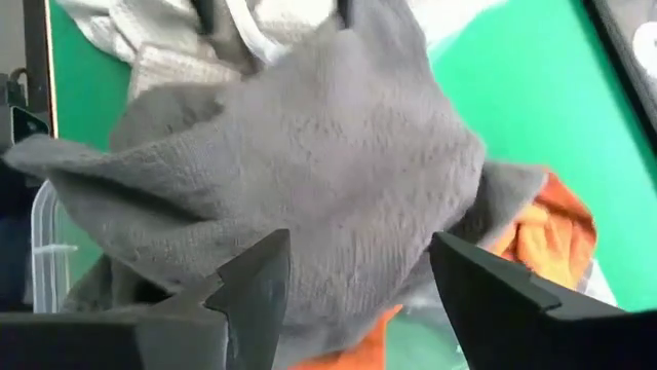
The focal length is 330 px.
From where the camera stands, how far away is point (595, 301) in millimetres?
63

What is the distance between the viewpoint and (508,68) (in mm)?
448

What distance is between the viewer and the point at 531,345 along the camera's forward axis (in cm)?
6.1

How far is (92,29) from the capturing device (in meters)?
0.360

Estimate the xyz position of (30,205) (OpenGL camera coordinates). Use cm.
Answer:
(-30.6, -1.9, -33.2)

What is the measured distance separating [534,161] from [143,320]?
1.558 ft

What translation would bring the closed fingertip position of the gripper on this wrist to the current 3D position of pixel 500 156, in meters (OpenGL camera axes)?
(0.199, 0.055, -0.305)

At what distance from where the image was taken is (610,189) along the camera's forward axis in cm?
42.6

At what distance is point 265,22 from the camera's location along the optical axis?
0.996 ft

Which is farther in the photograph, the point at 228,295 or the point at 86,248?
the point at 86,248

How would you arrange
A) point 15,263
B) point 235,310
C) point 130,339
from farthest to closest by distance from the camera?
point 15,263 → point 235,310 → point 130,339

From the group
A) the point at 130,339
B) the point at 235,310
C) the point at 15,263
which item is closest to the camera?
the point at 130,339

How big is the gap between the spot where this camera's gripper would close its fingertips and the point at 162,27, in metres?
0.356

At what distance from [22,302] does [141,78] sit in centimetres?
24.4

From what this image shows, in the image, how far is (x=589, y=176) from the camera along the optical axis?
426 millimetres

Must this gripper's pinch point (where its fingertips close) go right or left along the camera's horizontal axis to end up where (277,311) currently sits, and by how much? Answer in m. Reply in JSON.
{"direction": "left", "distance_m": 0.025}

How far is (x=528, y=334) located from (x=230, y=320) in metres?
0.055

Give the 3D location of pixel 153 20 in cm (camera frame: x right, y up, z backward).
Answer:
(-18.7, 17.3, -34.3)

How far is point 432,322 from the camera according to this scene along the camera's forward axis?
0.352 m

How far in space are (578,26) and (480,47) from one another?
0.170 meters

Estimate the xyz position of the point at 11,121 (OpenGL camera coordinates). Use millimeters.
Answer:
(-298, 60, -305)

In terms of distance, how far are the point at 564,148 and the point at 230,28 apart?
0.432m

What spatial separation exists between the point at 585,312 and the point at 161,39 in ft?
1.341

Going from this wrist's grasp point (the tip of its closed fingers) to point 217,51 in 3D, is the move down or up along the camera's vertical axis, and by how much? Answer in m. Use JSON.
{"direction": "up", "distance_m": 0.163}

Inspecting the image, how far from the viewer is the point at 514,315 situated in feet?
0.215

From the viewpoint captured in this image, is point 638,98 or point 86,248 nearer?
point 86,248

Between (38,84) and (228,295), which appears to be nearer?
(228,295)
